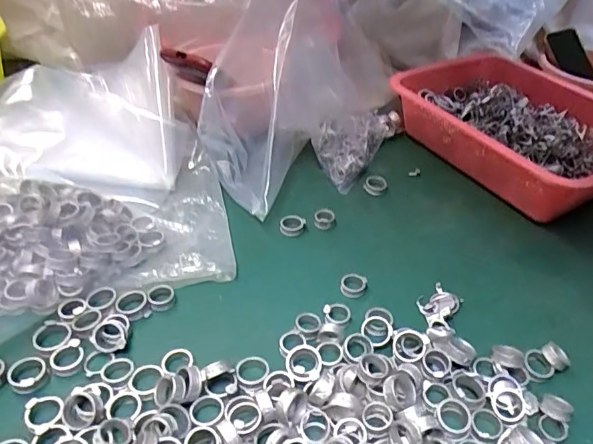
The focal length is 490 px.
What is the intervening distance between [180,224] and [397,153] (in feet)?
0.975

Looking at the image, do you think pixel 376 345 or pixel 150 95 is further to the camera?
pixel 150 95

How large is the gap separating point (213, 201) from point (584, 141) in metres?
0.442

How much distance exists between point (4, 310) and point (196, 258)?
159 mm

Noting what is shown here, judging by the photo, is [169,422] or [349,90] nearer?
[169,422]

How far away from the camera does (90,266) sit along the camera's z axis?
18.04 inches

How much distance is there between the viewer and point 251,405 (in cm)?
35.1

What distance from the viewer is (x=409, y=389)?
1.189 ft

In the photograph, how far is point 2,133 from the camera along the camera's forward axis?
25.77 inches

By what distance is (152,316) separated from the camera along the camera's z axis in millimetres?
440

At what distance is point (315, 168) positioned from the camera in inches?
23.53

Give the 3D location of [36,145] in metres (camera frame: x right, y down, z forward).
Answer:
(-0.311, -0.092, 0.621)

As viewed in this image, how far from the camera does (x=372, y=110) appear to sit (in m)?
0.665

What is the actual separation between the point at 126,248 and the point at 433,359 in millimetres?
295

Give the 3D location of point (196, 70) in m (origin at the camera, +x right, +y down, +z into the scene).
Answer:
(-0.115, -0.176, 0.587)

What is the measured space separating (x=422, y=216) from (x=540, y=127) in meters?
0.205

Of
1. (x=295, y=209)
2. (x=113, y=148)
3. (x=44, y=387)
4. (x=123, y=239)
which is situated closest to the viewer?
(x=44, y=387)

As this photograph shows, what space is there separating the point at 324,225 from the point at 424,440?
0.251 meters

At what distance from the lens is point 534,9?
0.627 m

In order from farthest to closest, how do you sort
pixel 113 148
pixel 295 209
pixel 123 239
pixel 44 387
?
pixel 113 148 → pixel 295 209 → pixel 123 239 → pixel 44 387

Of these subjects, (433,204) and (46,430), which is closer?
(46,430)

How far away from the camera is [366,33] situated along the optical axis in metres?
0.714

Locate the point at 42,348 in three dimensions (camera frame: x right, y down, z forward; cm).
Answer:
(-19.7, 9.9, 40.2)
